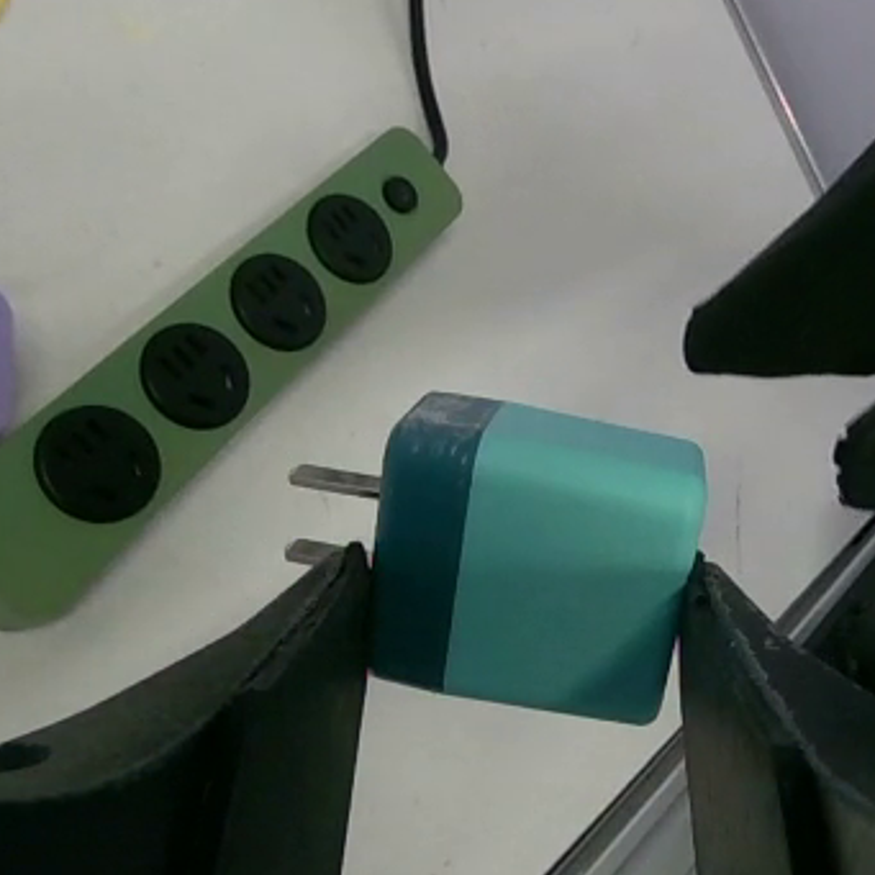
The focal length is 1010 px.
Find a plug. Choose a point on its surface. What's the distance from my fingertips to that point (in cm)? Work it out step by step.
Where the fingertips would meet: pixel (531, 580), depth ≈ 14.9 cm
Plug: pixel (537, 532), depth ≈ 13.7 cm
Ahead = object depth - fingertip depth = 13.7 - 14.9 = -1.2 cm
Right of the fingertips ≈ 0.1 cm
Down from the fingertips ≈ -0.8 cm
Distance = √(ahead² + right² + down²) = √((-1.2)² + 0.1² + (-0.8)²) = 1.4 cm
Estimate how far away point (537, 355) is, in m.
0.483
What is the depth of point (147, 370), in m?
0.321
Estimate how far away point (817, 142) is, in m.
0.776
